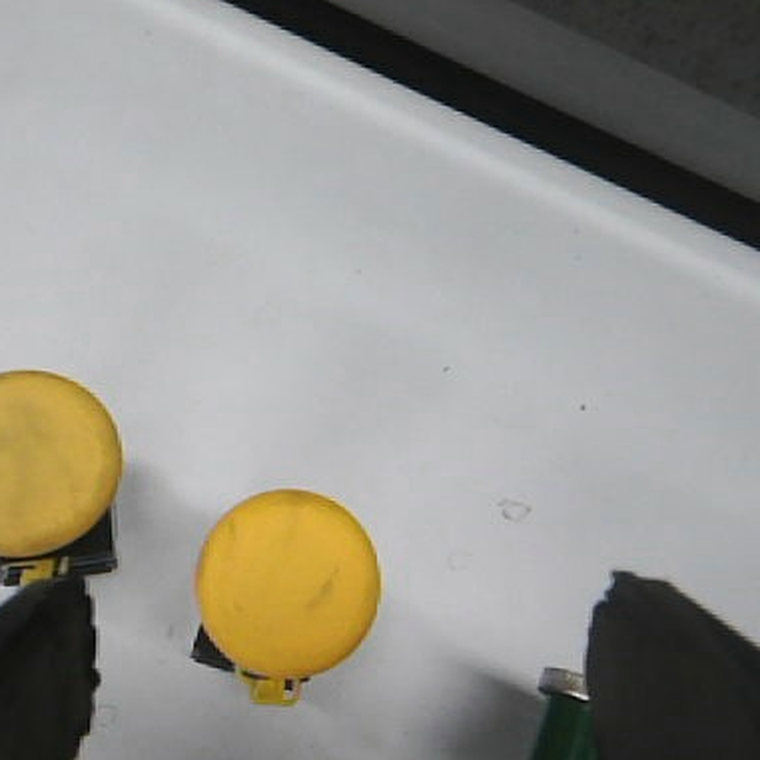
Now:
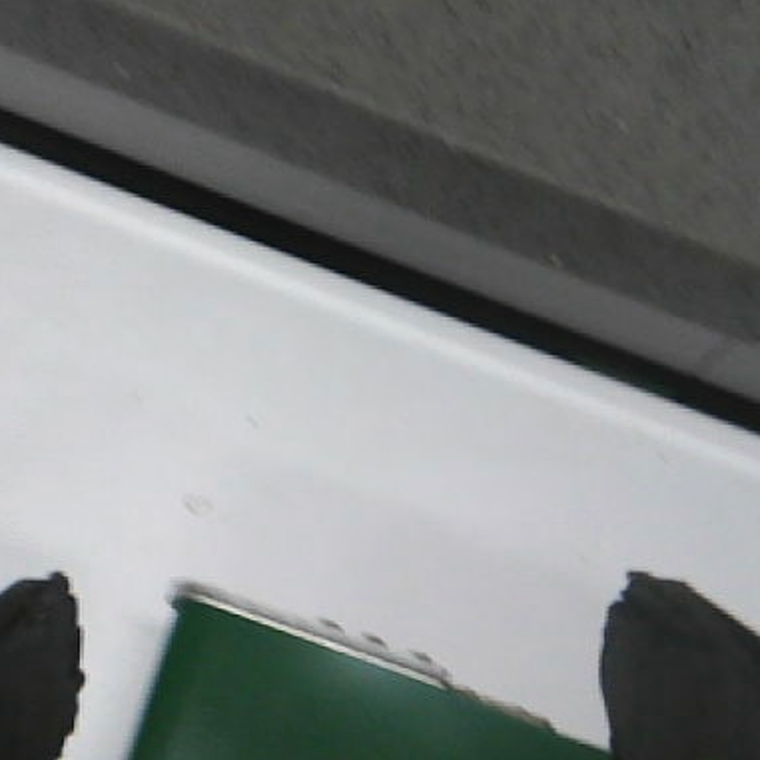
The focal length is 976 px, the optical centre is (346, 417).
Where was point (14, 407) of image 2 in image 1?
[299, 375]
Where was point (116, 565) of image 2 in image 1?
[424, 586]
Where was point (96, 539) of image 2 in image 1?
[400, 551]
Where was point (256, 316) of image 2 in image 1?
[584, 263]
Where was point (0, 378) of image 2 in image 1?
[282, 335]
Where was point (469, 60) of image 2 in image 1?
out of view
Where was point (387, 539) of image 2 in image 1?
[747, 569]
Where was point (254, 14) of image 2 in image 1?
out of view
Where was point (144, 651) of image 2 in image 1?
[461, 698]
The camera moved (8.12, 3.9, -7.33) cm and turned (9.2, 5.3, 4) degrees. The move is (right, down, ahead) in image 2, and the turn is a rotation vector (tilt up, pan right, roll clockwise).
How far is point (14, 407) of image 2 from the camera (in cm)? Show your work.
Same point in image 1: (299, 375)
Lens distortion: small
Without the rotation = (299, 375) rotated by (-9.2, -5.3, -4) degrees = (210, 539)
Disparity in x = 210 - 14 = 196 px
Pixels from centre = 210 - 346 = -136 px
Depth = (focal length · move right - pixels from centre · move ahead) / disparity = (976 · 8.12 - (-136) · (-7.33)) / 196 = (7925.12 - 996.88) / 196 = 6928.24 / 196 = 35.3 cm
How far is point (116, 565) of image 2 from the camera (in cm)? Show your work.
Same point in image 1: (424, 586)
Lens distortion: small
Without the rotation = (424, 586) rotated by (-9.2, -5.3, -4) degrees = (352, 750)
Disparity in x = 352 - 116 = 236 px
Pixels from centre = 352 - 346 = 6 px
Depth = (focal length · move right - pixels from centre · move ahead) / disparity = (976 · 8.12 - 6 · (-7.33)) / 236 = (7925.12 - (-43.98)) / 236 = 7969.1 / 236 = 33.8 cm
